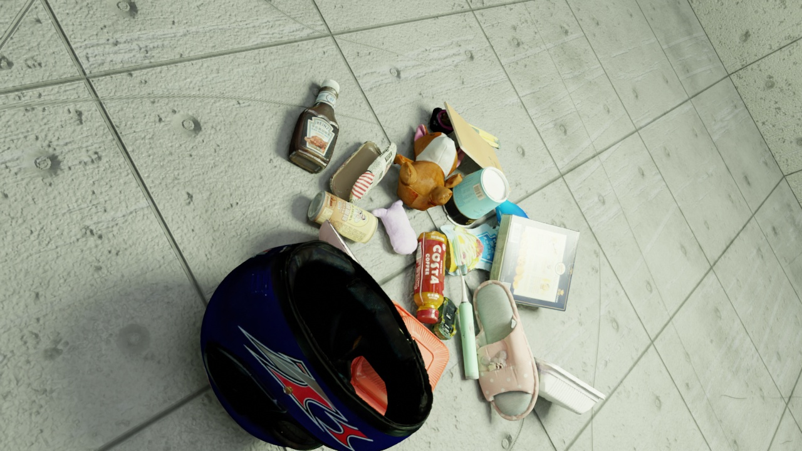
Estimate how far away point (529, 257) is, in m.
1.210
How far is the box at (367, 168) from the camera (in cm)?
108.5
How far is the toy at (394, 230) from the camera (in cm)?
110.8
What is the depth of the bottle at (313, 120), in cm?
107.9
